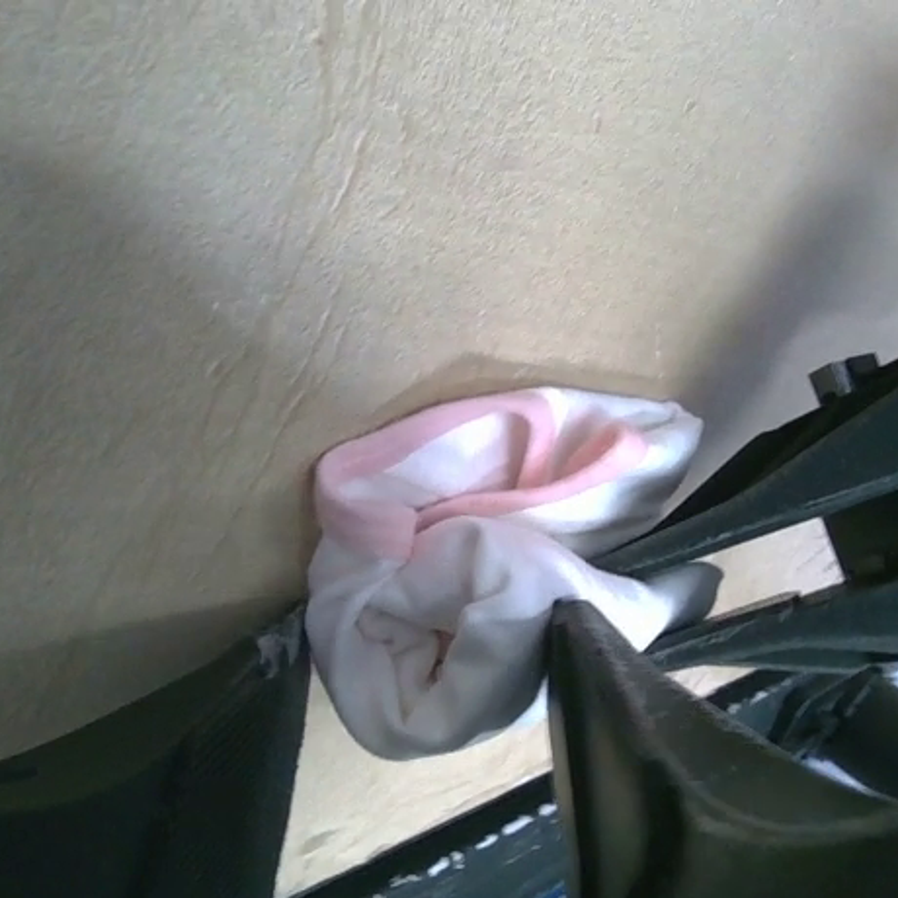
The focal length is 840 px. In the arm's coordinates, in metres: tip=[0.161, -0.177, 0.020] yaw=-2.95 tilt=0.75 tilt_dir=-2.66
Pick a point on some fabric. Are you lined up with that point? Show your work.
Fabric: pixel (473, 498)
Spot straight below the gripper: (444, 618)
Error right in the image ≈ 0.011 m
Error up in the image ≈ 0.017 m
Image right, in the arm's axes = (cos(yaw), sin(yaw)) = (cos(-2.95), sin(-2.95)) = (-0.982, -0.190)
Image up, in the arm's axes = (-sin(yaw), cos(yaw)) = (0.190, -0.982)
Move = error right × image right + error up × image up = 0.011 × (-0.982, -0.190) + 0.017 × (0.190, -0.982) = (-0.008, -0.019) m
Target = tip + move = (0.161, -0.177) + (-0.008, -0.019) = (0.153, -0.196) m
Distance to move = √((-0.008)² + (-0.019)²) = 0.021 m
Lined up (within 0.02 m)? 0.021 ≥ 0.02, so no
